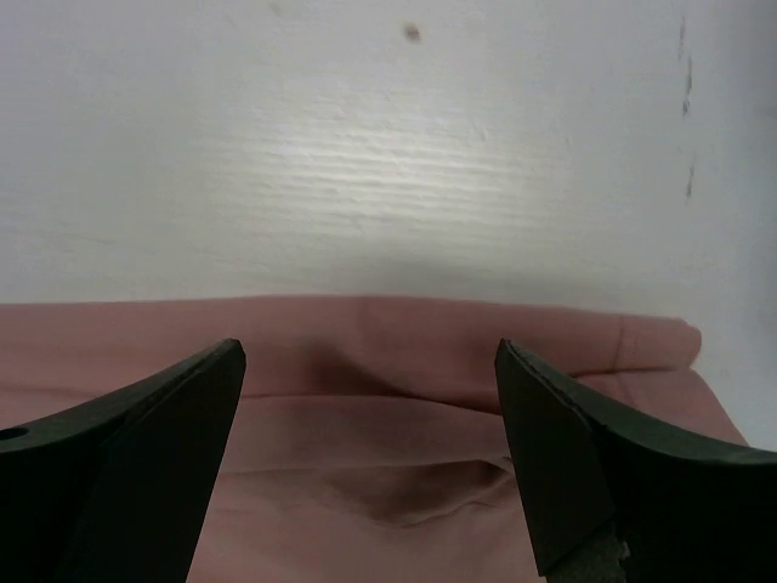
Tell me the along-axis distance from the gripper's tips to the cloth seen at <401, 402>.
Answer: 1.0 centimetres ahead.
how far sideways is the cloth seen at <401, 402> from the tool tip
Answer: Around 1.1 centimetres right.
